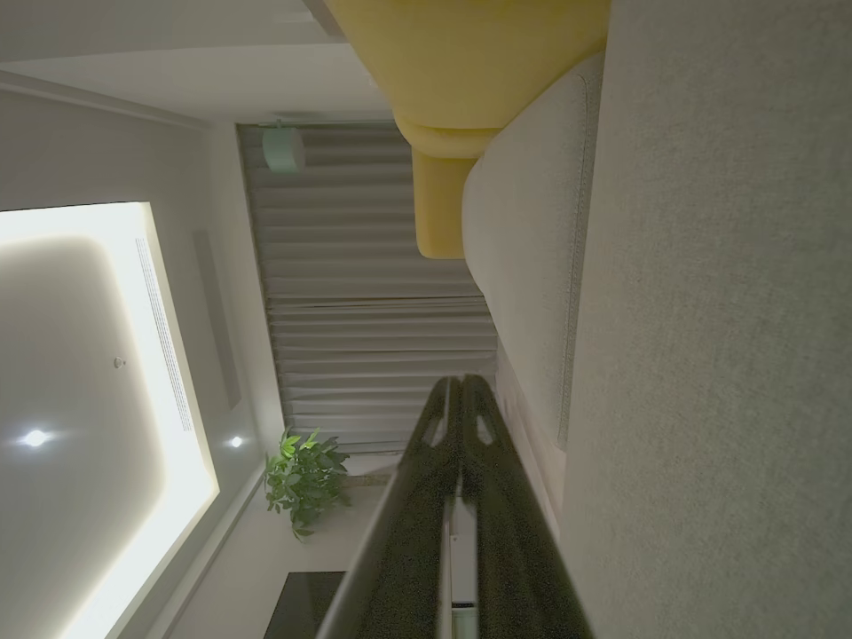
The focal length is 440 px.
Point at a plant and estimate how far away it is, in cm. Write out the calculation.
Location: (303, 473)
Endpoints: (280, 445), (330, 507)
Size in the image = √((330 − 280)² + (507 − 445)²) = 80 px
True size ≈ 68.4 cm
Depth = focal length × true size ÷ size in the image = 440 × 68.4 ÷ 80 = 376.2 cm
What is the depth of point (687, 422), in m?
0.210
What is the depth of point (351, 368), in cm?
413.1
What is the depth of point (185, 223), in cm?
318.9
